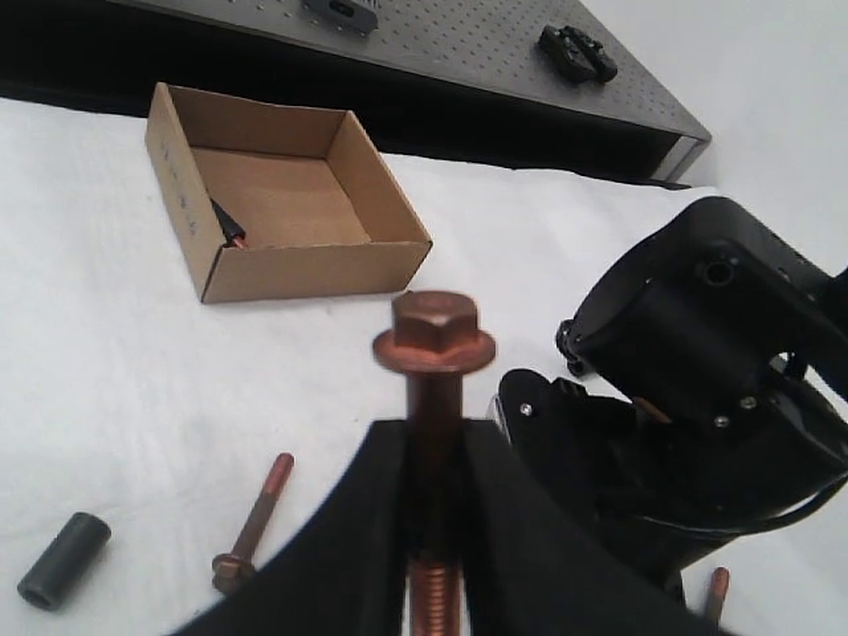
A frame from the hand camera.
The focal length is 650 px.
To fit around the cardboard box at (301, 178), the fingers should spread 157 millimeters.
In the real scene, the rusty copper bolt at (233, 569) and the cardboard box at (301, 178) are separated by 309 millimeters, point to point.
